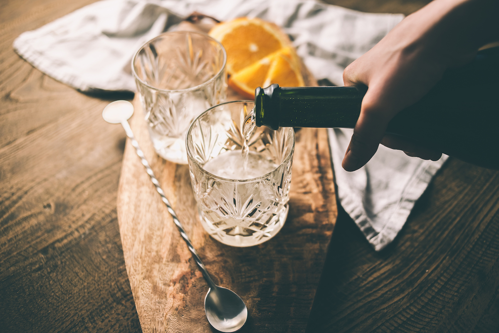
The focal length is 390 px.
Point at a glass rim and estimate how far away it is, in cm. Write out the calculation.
Pixel: (228, 179)
Opposite edges: (185, 135), (286, 161)
Size in the image = sqrt((286 - 185)^2 + (161 - 135)^2) = 104 px
Physical size ≈ 7.9 cm
Depth = focal length * physical size / size in the image = 390 * 7.9 / 104 = 29.6 cm
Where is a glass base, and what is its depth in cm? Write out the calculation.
Pixel: (244, 228)
Opposite edges: (206, 230), (282, 225)
Size in the image = sqrt((282 - 206)^2 + (230 - 225)^2) = 76 px
Physical size ≈ 6.5 cm
Depth = focal length * physical size / size in the image = 390 * 6.5 / 76 = 33.4 cm
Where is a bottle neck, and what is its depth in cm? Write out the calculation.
Pixel: (307, 107)
Opposite edges: (255, 107), (359, 105)
Size in the image = sqrt((359 - 255)^2 + (107 - 105)^2) = 104 px
Physical size ≈ 7.5 cm
Depth = focal length * physical size / size in the image = 390 * 7.5 / 104 = 28.1 cm
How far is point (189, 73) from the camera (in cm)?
45.0
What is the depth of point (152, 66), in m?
0.420
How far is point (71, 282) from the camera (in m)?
0.327
